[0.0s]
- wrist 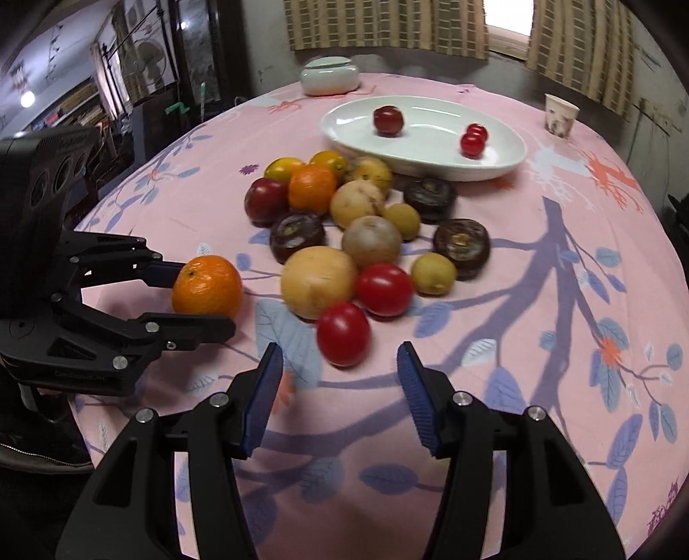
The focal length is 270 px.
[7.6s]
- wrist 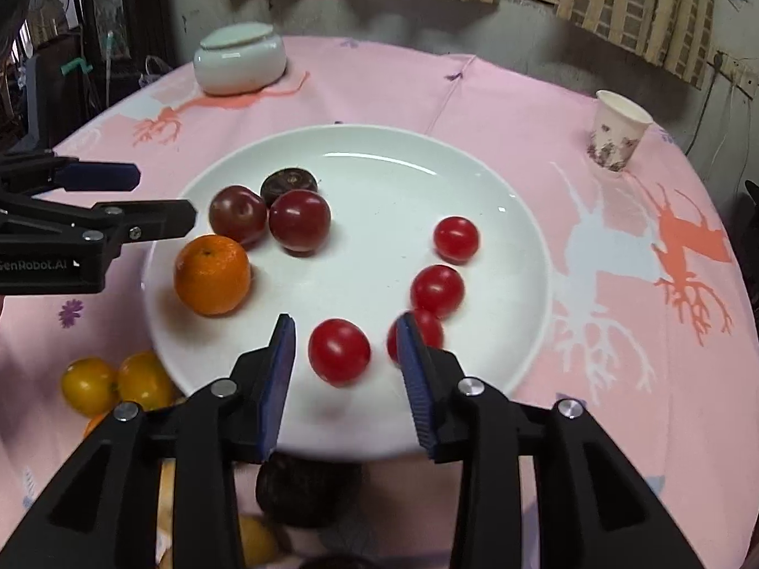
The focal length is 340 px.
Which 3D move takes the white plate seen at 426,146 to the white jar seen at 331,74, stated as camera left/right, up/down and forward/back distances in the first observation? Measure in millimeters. 124 to the left / 286 up / 169 forward
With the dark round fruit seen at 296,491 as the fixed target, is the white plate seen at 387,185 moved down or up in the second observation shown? down
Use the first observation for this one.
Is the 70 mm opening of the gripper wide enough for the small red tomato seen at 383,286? yes
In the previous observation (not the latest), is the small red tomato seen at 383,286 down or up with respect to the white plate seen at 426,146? down
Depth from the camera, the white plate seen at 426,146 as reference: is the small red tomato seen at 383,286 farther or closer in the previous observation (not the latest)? closer
